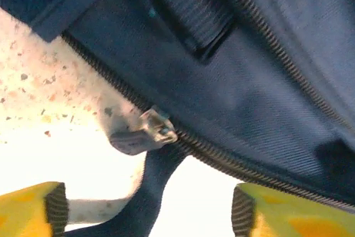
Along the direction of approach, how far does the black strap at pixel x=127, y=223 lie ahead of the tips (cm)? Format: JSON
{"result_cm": 2.4}

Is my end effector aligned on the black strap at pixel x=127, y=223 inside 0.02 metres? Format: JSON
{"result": false}

